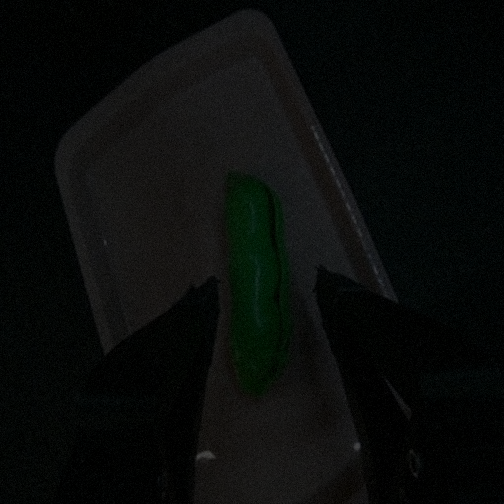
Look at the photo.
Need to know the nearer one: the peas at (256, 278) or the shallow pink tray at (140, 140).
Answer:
peas
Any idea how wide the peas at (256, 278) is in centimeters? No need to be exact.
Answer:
3
